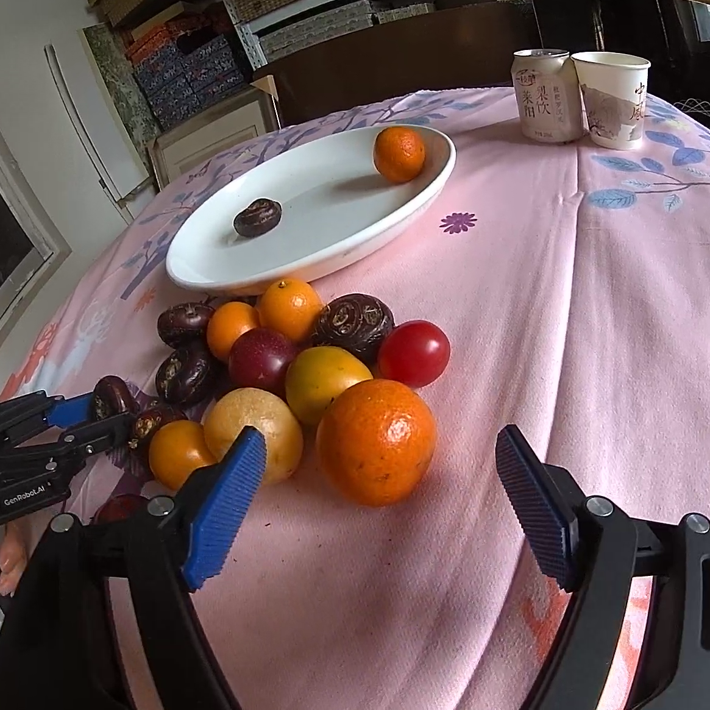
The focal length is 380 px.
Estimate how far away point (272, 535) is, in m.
0.137
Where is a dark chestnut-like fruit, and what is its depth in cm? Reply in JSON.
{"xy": [181, 323], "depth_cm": 20.7}
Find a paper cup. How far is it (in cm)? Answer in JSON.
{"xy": [611, 78], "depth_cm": 20.9}
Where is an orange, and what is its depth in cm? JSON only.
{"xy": [378, 433], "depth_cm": 11.4}
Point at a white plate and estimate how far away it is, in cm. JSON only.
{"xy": [340, 210], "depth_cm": 29.7}
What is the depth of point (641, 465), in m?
0.109
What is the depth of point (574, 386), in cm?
14.1
